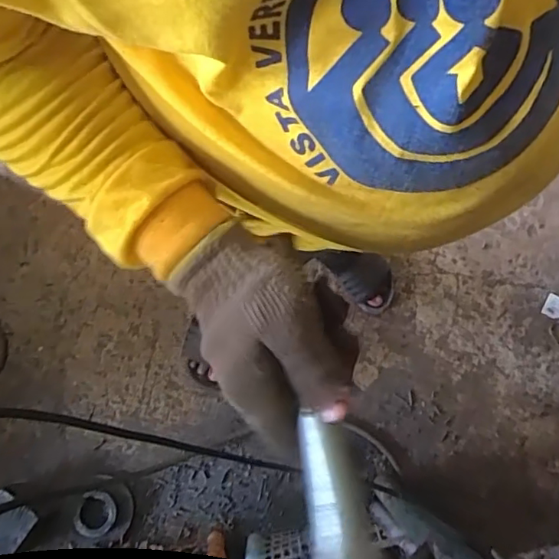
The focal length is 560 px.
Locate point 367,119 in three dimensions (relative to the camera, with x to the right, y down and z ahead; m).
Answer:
(0.040, -0.073, 0.254)

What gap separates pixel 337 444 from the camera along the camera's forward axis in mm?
298

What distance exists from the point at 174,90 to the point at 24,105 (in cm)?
9.1

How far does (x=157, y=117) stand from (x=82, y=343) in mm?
953

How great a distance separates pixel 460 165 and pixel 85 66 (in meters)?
0.219

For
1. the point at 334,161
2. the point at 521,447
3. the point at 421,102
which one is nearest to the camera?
the point at 421,102

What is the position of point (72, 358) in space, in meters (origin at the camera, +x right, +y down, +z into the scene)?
(-0.441, 0.169, 1.184)

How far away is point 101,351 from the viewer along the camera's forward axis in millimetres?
1191

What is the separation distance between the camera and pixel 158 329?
1213 mm

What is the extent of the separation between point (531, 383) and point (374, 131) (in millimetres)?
1104

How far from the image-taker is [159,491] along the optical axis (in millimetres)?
1134

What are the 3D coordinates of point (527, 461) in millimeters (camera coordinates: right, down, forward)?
(533, 390, 1194)

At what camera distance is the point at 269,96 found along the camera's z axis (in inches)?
10.62

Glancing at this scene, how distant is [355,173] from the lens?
28.3 centimetres

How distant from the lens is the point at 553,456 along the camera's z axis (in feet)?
3.864

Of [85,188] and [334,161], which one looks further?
[85,188]

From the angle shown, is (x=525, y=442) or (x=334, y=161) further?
(x=525, y=442)

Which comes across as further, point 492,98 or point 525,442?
point 525,442

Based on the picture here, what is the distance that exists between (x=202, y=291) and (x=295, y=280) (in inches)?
2.16

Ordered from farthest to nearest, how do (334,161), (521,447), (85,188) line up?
(521,447), (85,188), (334,161)

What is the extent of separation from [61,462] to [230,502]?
1.177 feet

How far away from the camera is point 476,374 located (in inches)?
47.41

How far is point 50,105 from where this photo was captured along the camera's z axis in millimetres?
311
